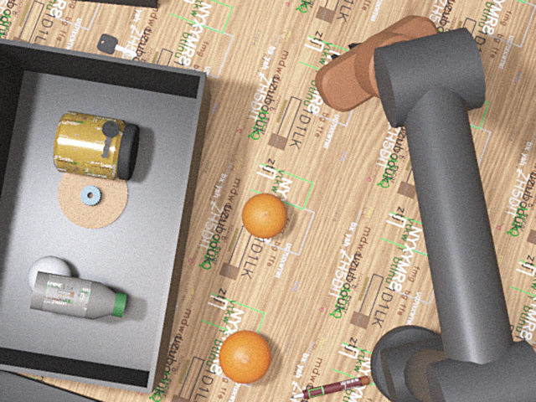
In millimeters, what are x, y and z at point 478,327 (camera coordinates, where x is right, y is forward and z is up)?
(183, 852, -110)

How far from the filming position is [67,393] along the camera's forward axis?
1282 millimetres

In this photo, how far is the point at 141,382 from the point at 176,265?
145mm

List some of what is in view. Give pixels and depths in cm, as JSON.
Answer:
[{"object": "key", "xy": [111, 45], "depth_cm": 132.4}]

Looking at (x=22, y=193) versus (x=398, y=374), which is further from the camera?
(x=22, y=193)

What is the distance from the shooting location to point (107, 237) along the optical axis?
1306mm

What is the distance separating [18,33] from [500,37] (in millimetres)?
656

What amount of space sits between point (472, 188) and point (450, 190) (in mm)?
21

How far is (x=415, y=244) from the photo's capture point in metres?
1.32

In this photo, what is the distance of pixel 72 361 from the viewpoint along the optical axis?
4.146 feet

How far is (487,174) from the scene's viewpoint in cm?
132.5

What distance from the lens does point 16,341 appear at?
4.245ft

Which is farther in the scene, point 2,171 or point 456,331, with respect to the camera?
point 2,171

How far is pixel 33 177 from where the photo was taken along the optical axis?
4.296ft

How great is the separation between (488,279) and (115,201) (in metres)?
0.59

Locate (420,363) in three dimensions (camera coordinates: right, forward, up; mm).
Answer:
(167, 1080, -179)

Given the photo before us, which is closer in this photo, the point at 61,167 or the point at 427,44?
the point at 427,44

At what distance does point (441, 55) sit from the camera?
925 millimetres
